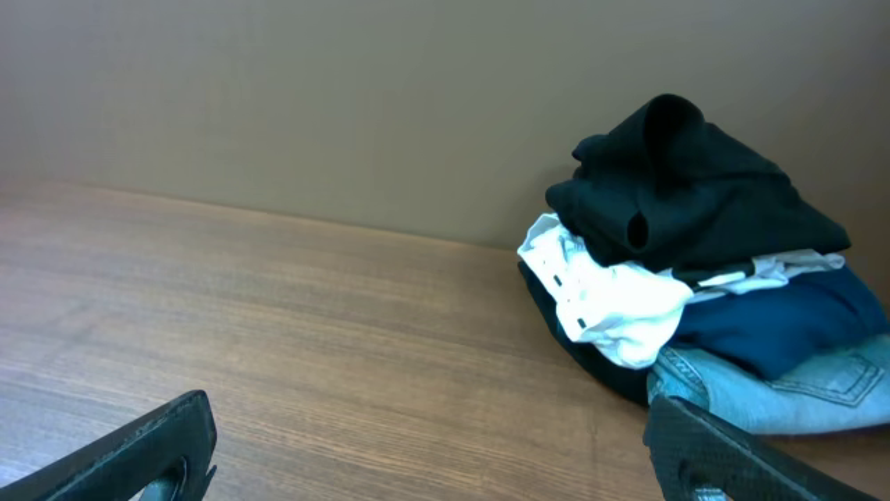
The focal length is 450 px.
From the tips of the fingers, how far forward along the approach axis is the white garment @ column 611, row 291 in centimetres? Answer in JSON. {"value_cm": 25.4}
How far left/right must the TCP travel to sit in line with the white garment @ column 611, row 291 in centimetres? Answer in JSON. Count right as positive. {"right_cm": 13.9}
